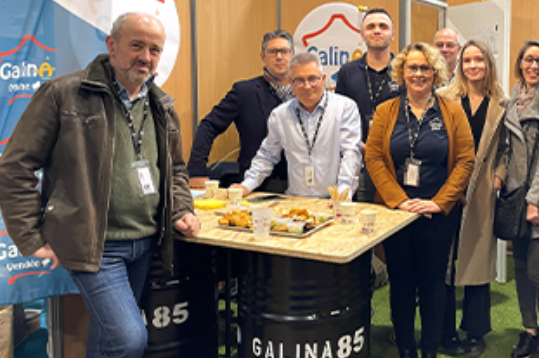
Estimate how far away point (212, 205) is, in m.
3.102
